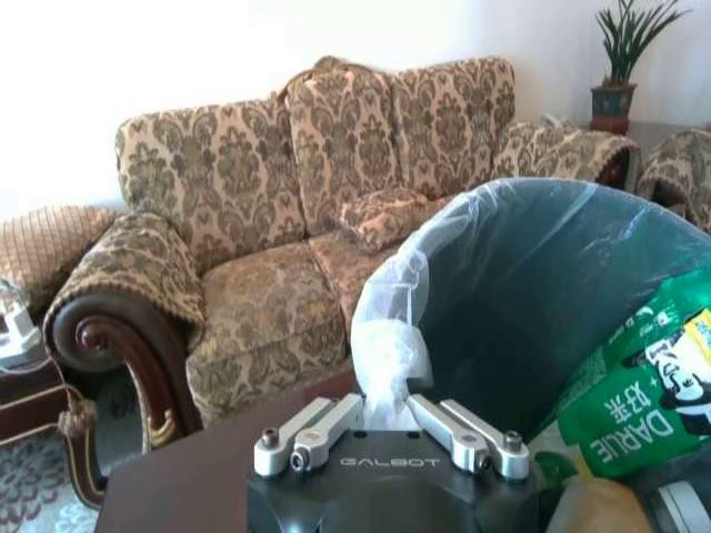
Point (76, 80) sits 5.3 feet from the camera.
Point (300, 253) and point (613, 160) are 4.6 feet apart.
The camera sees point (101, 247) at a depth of 4.1 feet.
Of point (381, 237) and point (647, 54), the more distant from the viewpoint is point (647, 54).
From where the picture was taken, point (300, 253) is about 5.3 feet away.
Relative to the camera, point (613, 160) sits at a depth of 5.1 feet.
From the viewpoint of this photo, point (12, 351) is 3.6 feet away.
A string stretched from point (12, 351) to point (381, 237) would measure 4.1 feet.
